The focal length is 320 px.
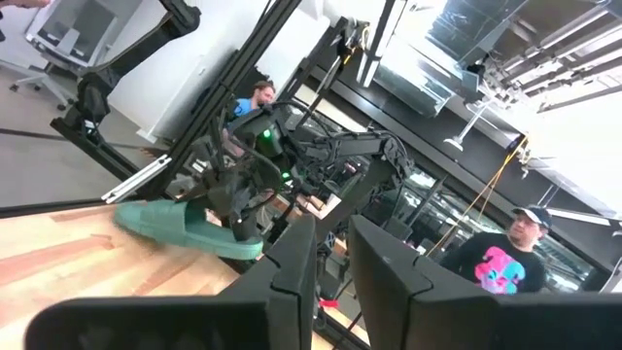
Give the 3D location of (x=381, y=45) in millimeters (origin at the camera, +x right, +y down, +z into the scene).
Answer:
(716, -1265, 3150)

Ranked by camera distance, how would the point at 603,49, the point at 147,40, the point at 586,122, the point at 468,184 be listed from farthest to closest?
the point at 468,184 > the point at 586,122 > the point at 603,49 > the point at 147,40

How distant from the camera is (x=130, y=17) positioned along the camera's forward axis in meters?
3.411

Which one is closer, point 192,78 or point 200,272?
point 200,272

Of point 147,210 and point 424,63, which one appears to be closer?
point 147,210

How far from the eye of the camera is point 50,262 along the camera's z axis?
1.238ft

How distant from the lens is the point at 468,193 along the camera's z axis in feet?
13.985

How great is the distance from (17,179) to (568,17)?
3.906 meters

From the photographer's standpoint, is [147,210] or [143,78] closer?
[147,210]

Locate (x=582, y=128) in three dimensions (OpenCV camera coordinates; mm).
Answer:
(2764, -435, 3166)

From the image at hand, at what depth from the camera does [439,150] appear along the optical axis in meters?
4.341

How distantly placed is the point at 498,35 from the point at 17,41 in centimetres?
406.7

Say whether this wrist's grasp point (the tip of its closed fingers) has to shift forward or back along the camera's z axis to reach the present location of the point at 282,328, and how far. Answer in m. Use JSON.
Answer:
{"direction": "back", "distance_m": 0.062}

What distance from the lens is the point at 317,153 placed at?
0.509 m

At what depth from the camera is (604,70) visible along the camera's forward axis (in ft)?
8.335

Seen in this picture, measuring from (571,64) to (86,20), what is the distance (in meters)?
4.534

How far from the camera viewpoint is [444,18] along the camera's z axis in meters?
2.564

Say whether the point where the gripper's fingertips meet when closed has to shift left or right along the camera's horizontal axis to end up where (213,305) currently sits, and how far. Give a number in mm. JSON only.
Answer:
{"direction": "left", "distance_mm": 21}

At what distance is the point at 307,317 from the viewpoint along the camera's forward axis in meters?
0.079

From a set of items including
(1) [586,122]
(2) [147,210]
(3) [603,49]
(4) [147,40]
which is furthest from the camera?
(1) [586,122]

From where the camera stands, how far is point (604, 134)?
3.045 metres

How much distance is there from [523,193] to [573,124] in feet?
4.056

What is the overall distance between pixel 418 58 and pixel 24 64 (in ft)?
13.078

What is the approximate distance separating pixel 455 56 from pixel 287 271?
131.83 inches

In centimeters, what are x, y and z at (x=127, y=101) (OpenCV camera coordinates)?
(-210.3, -81.2, 362.9)

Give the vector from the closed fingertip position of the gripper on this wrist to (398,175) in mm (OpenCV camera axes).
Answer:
(180, -11, 567)

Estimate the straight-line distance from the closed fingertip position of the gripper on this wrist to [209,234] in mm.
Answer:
463
